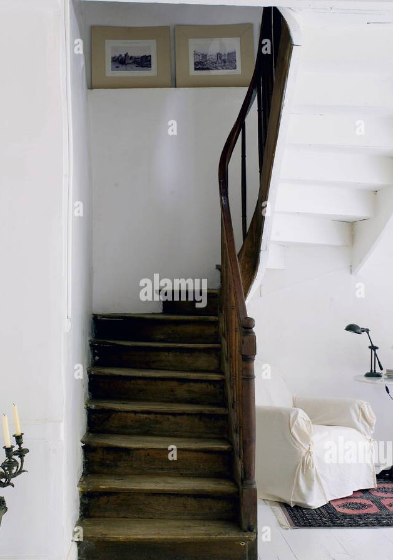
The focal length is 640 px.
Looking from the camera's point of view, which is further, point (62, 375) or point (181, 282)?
point (181, 282)

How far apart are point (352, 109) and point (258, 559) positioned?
2509 mm

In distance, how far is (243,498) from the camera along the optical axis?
3.19 meters

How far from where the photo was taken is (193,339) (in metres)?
4.47

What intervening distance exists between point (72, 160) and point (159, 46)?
2573 millimetres

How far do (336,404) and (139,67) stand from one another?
314 cm

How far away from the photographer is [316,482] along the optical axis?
412 centimetres

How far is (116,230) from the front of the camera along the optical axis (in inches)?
206

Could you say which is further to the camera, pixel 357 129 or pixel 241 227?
pixel 241 227

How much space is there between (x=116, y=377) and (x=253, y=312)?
169 cm

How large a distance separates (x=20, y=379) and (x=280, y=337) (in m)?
2.92

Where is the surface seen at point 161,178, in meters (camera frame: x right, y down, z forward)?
(-0.29, -0.83, 5.31)

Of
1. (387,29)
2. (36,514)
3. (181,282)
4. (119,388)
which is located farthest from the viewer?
(181,282)

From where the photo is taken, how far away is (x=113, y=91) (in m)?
5.31

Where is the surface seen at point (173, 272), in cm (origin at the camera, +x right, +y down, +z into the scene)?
(-19, -6, 524)

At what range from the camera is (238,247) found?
17.5ft

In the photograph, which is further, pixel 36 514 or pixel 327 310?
pixel 327 310

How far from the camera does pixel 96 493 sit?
3337mm

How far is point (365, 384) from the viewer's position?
540 cm

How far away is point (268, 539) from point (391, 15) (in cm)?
283

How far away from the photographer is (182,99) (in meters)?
5.35

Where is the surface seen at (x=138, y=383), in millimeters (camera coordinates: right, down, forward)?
(-369, 661, 4038)

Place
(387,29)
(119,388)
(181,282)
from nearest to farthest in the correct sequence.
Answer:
(387,29) → (119,388) → (181,282)
